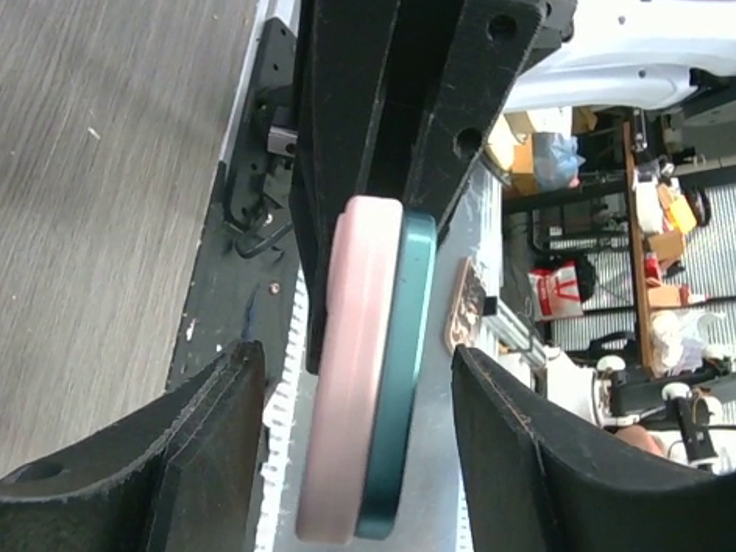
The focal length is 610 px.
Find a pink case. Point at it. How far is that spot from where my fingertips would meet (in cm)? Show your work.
Where the fingertips would meet: pixel (355, 348), depth: about 14.9 cm
Pink case: pixel (370, 226), depth: about 12.7 cm
Ahead = object depth - fingertip depth = 12.7 - 14.9 = -2.2 cm
Right of the fingertips: about 0.3 cm
Down from the fingertips: about -2.8 cm
Total distance = sqrt(ahead^2 + right^2 + down^2) = sqrt((-2.2)^2 + 0.3^2 + (-2.8)^2) = 3.6 cm
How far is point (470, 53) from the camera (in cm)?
16.3
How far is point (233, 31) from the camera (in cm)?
48.7
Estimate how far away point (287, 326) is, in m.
0.494
